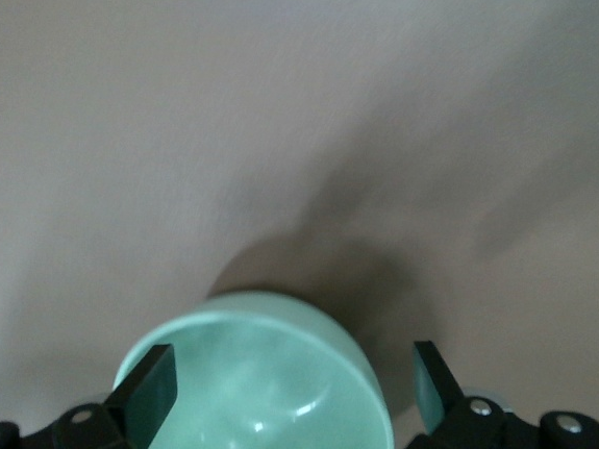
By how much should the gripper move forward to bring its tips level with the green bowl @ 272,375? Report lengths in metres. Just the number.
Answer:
0.056
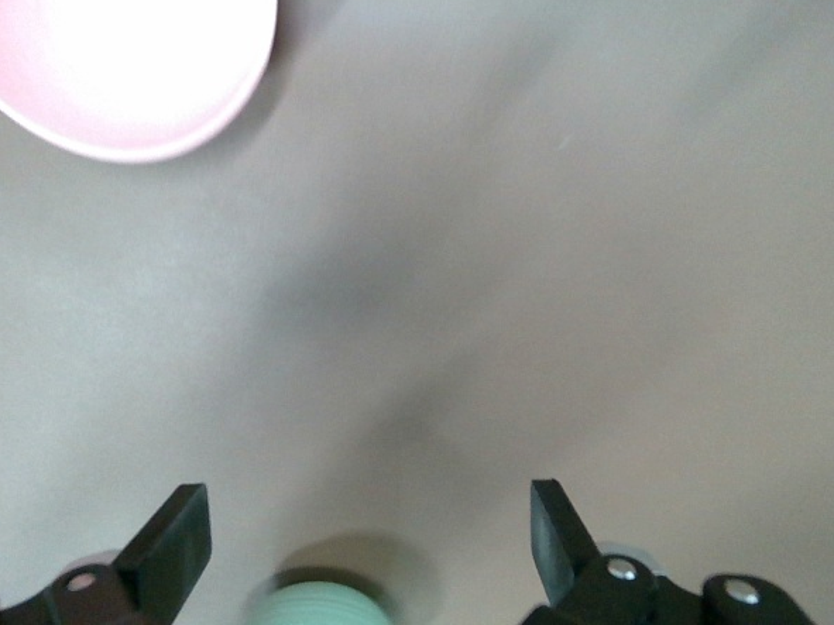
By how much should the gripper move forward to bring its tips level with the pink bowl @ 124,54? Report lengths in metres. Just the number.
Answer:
0.102
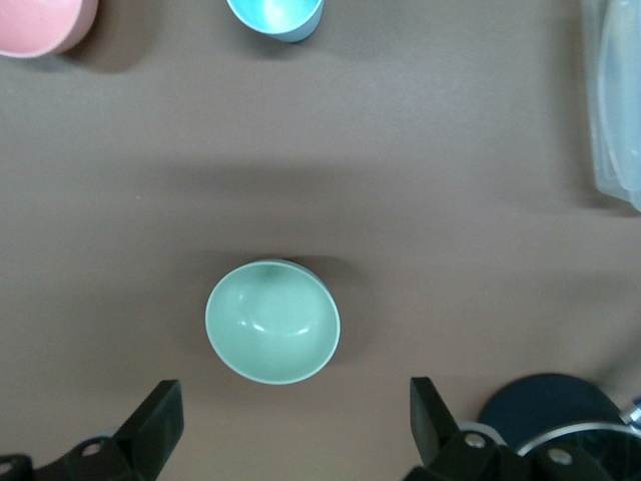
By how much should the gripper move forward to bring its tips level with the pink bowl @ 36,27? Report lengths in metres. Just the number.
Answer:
0.228
